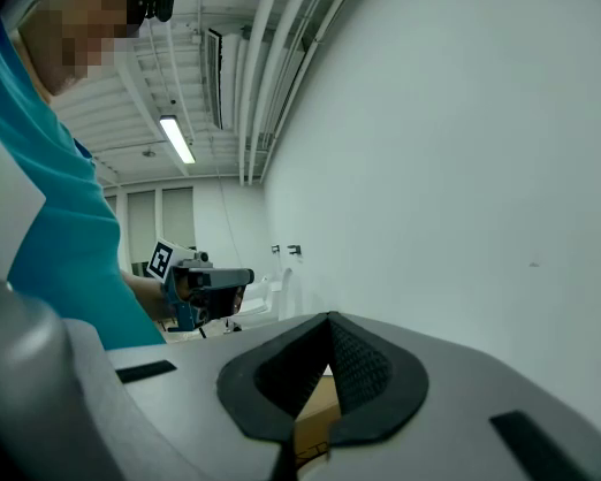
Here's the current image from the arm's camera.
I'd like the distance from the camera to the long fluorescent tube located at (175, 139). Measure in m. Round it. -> 1.83
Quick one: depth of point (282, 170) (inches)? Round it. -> 83
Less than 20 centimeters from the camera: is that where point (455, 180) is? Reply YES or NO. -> NO
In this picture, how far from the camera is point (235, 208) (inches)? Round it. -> 145
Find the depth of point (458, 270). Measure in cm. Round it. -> 38
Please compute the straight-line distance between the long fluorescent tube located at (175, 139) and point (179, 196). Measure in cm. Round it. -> 197
